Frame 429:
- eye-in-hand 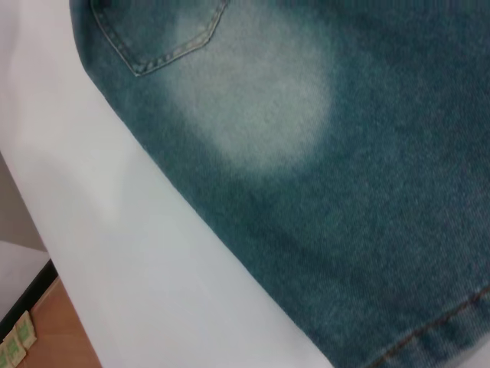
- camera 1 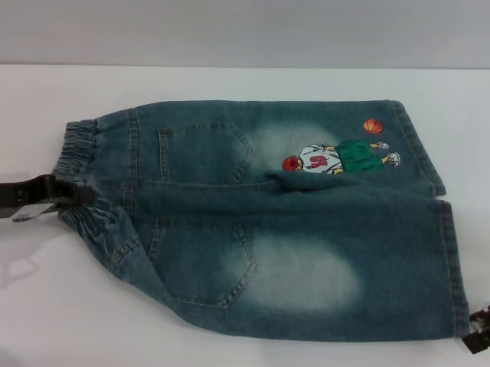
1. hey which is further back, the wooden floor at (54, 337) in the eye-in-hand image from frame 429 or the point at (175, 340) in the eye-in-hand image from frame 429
The wooden floor at (54, 337) in the eye-in-hand image from frame 429
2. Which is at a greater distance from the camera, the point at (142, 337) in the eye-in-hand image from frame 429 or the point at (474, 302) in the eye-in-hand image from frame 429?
The point at (142, 337) in the eye-in-hand image from frame 429
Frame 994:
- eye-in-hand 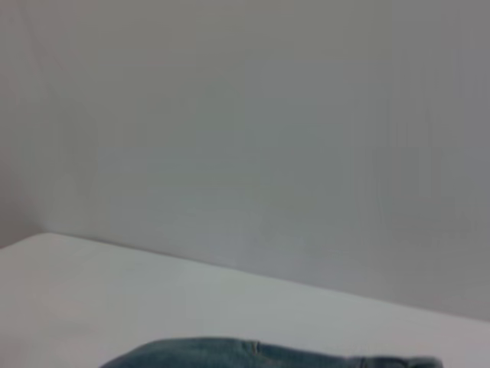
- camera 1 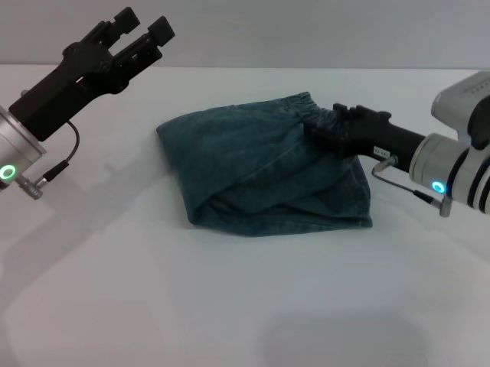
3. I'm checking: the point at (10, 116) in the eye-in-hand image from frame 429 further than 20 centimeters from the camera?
Yes
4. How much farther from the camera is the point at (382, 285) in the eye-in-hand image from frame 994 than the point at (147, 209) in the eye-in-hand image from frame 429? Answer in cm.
12.6 centimeters
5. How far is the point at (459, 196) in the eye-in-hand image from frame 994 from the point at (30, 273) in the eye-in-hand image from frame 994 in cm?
50.3 centimeters
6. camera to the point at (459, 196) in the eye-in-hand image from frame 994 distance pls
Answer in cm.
36.7 centimeters
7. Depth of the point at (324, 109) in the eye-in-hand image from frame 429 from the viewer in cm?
26.0 centimeters
